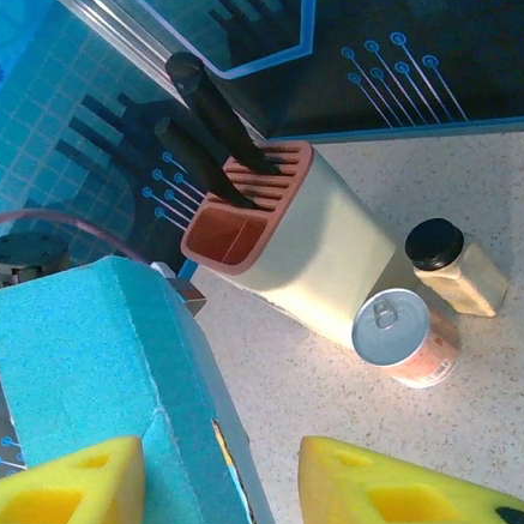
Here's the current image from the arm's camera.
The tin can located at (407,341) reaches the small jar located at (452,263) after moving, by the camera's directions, 22 mm to the right, 65 mm up and 33 mm back.
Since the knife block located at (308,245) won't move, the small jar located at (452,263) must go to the left in the image to meet it.
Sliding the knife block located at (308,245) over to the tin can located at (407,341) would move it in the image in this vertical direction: down.
